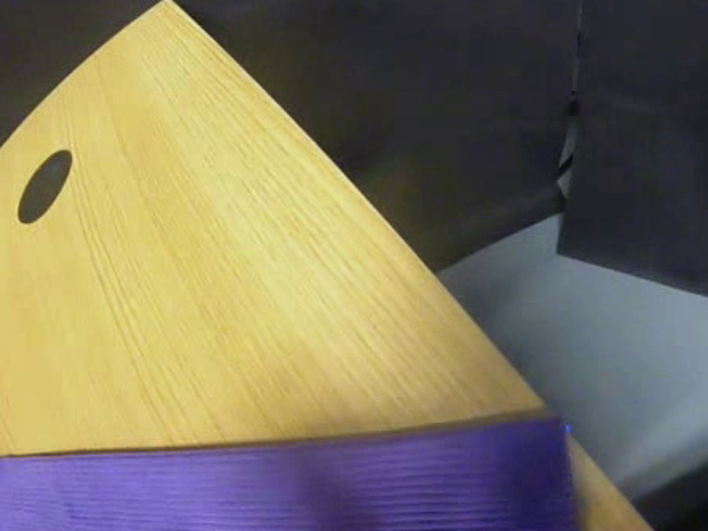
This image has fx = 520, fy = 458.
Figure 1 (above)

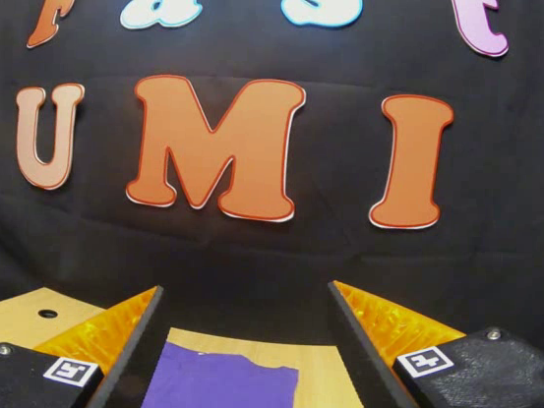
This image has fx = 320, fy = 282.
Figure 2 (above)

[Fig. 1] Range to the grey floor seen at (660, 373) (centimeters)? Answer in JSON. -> {"value_cm": 79.2}
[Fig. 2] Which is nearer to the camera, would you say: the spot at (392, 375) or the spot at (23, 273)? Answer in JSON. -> {"value": "spot at (392, 375)"}
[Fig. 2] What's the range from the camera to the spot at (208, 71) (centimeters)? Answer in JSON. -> {"value_cm": 56.1}
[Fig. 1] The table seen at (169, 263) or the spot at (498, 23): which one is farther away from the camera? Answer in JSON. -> {"value": "spot at (498, 23)"}
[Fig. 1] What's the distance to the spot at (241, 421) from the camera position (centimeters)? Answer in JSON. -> {"value_cm": 17.3}
